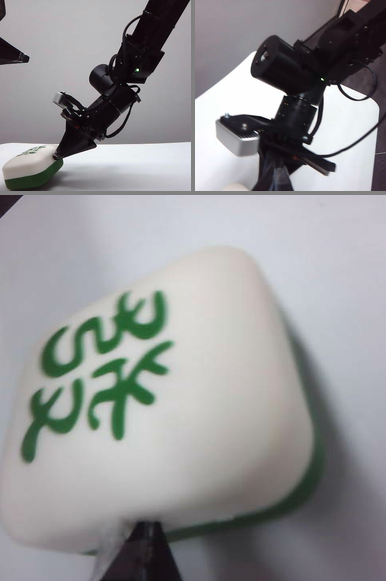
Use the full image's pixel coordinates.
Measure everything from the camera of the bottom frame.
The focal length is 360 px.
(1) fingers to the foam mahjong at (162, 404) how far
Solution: That's about 0.033 m.
